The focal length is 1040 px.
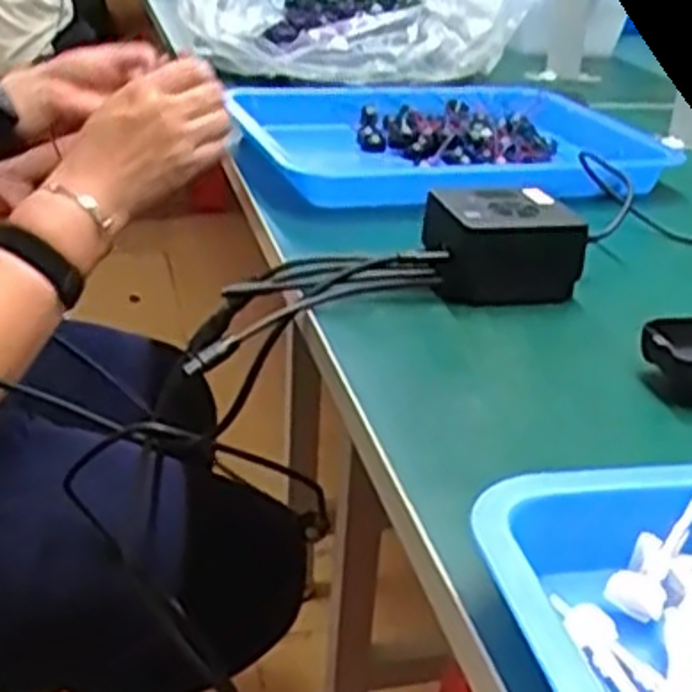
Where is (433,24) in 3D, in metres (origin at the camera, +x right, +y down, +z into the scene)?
(0.090, -0.332, 1.086)

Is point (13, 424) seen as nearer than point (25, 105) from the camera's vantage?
Yes

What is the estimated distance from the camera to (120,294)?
2.625m

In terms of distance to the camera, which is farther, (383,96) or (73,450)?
(383,96)

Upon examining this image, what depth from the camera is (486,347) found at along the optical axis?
0.556 m

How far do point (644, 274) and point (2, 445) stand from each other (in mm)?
501

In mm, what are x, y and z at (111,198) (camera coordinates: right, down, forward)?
(-163, -103, 732)

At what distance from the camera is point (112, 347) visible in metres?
1.135

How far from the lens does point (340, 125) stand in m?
0.939

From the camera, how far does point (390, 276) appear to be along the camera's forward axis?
60.1 cm

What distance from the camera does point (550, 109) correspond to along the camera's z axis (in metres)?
0.989

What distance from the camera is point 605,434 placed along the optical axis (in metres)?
0.493

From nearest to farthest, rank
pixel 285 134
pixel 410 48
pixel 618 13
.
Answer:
pixel 285 134 → pixel 410 48 → pixel 618 13

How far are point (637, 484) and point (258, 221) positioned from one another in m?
0.460

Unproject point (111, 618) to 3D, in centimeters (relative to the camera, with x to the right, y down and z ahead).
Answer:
(-17.5, 20.3, 77.5)

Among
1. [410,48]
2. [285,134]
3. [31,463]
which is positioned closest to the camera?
[31,463]

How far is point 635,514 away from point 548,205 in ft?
0.947

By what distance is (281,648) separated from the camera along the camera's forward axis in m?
1.425

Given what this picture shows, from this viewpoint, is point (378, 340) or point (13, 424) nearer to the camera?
point (378, 340)

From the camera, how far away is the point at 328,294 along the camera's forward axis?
591 millimetres

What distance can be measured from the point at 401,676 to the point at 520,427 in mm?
825

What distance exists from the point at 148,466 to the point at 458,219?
261 millimetres

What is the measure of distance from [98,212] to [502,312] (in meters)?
0.300
